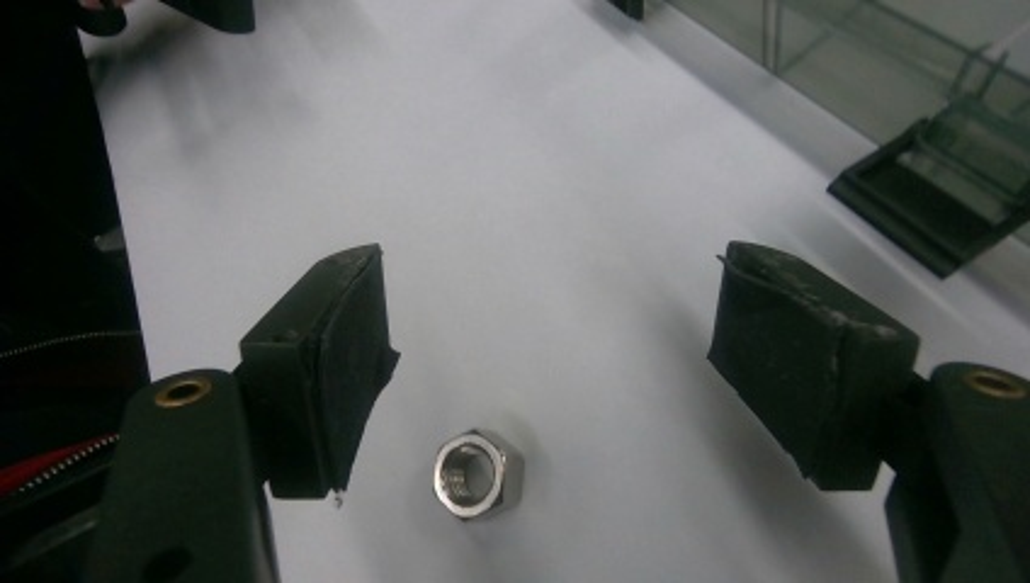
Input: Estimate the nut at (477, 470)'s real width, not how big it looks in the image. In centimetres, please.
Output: Around 2.2 centimetres
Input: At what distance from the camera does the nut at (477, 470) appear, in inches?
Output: Around 5.5 inches
